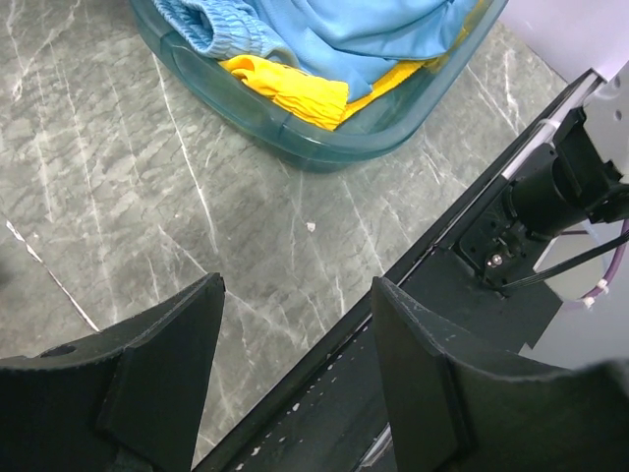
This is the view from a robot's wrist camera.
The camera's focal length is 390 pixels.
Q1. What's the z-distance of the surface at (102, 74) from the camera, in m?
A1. 0.329

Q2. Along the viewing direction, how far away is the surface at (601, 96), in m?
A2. 0.251

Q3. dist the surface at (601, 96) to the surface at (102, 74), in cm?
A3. 38.4

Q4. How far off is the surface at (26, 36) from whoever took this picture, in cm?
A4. 32.3

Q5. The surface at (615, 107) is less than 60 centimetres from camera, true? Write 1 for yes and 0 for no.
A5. 1

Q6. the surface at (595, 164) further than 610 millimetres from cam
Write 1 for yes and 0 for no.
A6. 0

